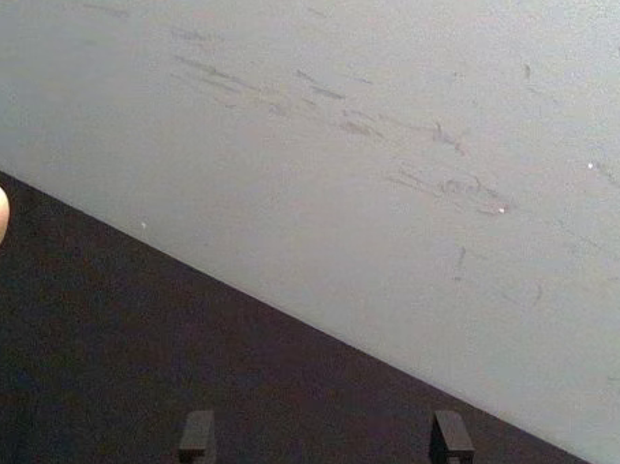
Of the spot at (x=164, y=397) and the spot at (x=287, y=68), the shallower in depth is the spot at (x=164, y=397).
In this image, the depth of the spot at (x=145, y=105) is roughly 43.8 cm.
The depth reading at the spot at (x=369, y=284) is 43.2 cm.
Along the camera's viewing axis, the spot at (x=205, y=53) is 41.2 cm out.
